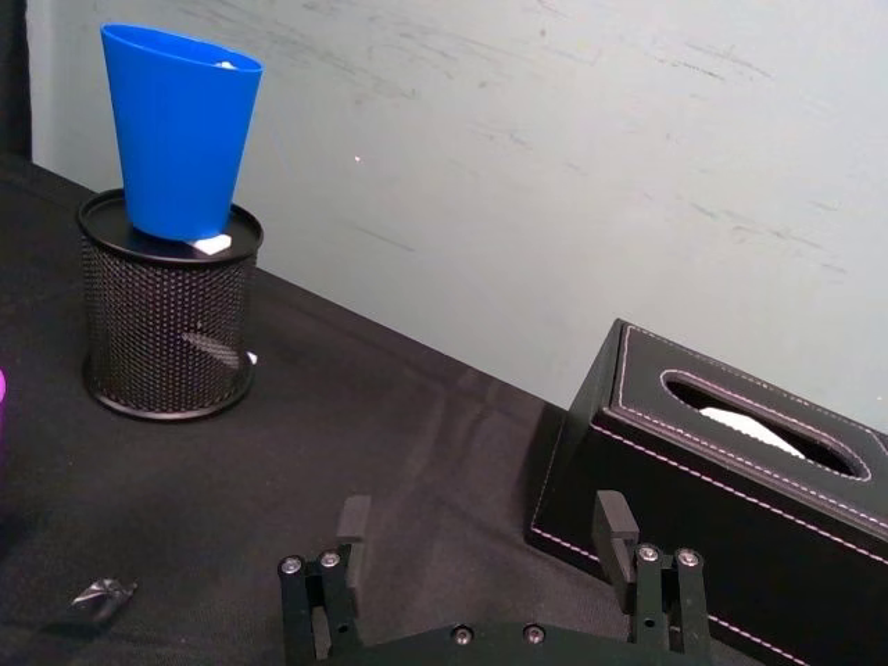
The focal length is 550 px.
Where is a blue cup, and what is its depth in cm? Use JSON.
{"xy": [182, 132], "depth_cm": 22.3}
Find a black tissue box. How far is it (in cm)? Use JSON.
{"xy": [722, 486], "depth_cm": 24.4}
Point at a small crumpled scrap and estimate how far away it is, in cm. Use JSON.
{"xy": [104, 595], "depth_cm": 20.5}
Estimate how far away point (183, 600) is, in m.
0.213
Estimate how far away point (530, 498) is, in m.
0.323
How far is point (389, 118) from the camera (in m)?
0.685
